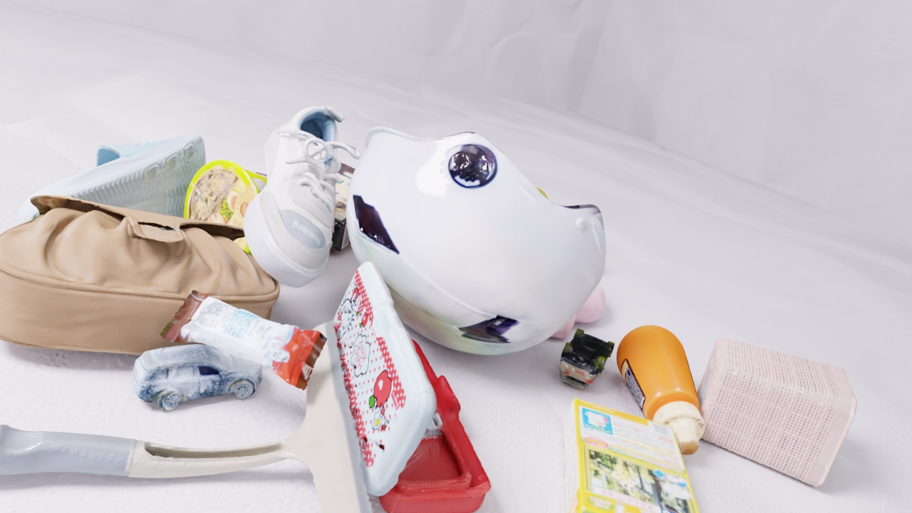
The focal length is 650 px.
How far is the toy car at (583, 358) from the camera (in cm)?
65.4
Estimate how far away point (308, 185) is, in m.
0.58
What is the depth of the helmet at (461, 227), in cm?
61.1
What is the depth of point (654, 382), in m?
0.57
